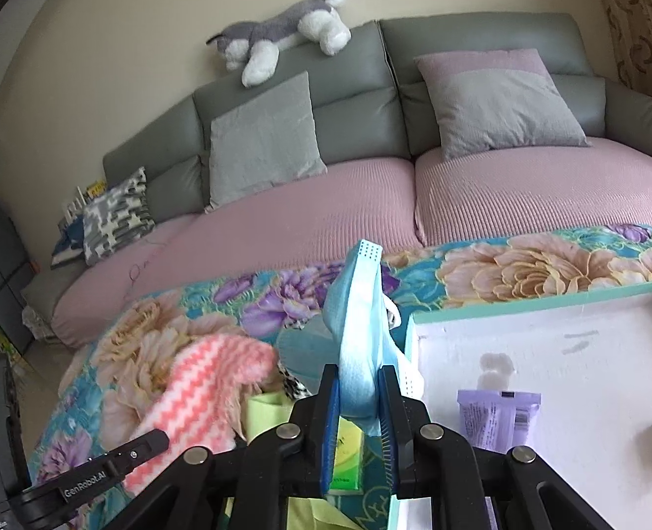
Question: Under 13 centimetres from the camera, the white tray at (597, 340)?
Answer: no

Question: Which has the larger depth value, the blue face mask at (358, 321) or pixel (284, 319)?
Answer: Pixel (284, 319) is farther.

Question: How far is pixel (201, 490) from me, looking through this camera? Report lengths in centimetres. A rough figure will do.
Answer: Estimated at 5 centimetres.

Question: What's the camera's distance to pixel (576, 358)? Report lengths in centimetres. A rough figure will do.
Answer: Estimated at 18 centimetres.

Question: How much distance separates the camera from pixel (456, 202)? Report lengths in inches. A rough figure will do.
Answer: It's roughly 19 inches from the lens.

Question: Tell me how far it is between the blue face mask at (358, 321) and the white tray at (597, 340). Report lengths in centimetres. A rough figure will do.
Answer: roughly 23 centimetres

